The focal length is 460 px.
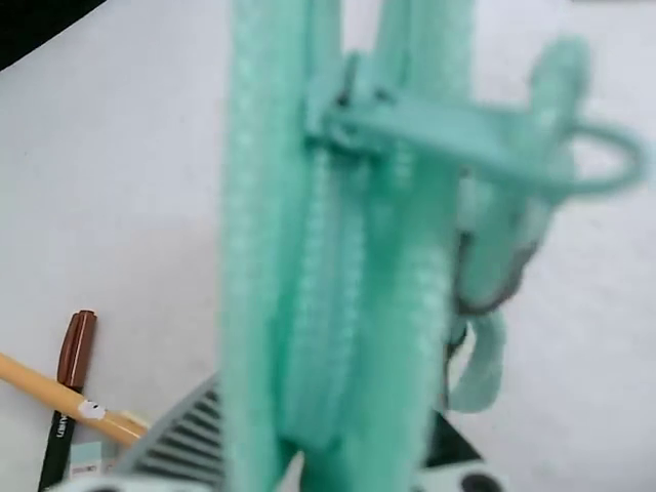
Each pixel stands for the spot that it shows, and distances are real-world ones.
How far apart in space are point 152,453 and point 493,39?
26.1cm

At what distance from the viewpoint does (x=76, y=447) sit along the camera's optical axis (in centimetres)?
21.5

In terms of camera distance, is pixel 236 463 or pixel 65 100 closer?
pixel 236 463

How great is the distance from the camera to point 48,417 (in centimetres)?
23.2

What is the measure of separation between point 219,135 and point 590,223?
0.196m

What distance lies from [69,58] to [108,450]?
0.733 feet

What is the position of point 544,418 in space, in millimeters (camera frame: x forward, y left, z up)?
(205, -100, -78)

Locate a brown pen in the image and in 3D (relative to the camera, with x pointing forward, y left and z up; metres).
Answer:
[76,354], at (0.227, 0.117, -0.055)

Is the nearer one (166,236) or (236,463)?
(236,463)

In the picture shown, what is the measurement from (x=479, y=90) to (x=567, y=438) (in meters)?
0.174

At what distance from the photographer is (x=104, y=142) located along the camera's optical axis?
26.7cm

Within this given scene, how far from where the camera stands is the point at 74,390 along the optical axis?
0.225 m

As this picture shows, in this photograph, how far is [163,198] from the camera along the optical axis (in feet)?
0.835

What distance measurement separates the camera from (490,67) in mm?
253

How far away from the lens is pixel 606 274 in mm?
218

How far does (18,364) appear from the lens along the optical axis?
0.706 ft

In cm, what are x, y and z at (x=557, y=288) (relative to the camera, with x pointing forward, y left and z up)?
(21.9, -11.2, -2.3)
